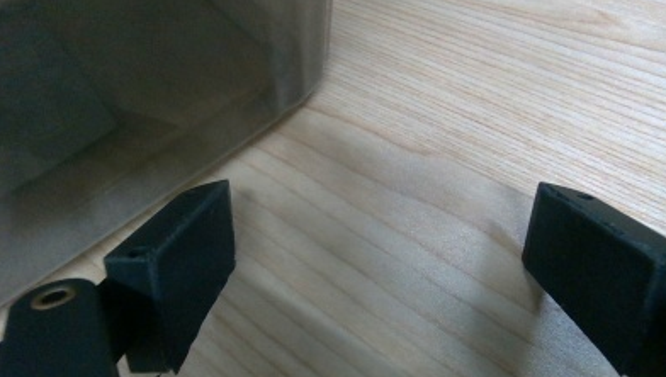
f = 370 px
the surface at (352, 365) further from lens than the surface at (344, 201)
[1] No
[2] Yes
Answer: [1]
Verify: the surface at (308, 355) has smaller depth from the camera than the surface at (296, 170).
[1] Yes
[2] No
Answer: [1]
The surface at (367, 46) or the surface at (364, 202), which one's closer?
[1] the surface at (364, 202)
[2] the surface at (367, 46)
Answer: [1]
From where this photo was taken, how far away is the surface at (415, 89)?
[1] 278 mm
[2] 128 mm
Answer: [2]
The surface at (308, 355) is how far from the surface at (352, 365)? In millimetres, please.
Answer: 11 mm
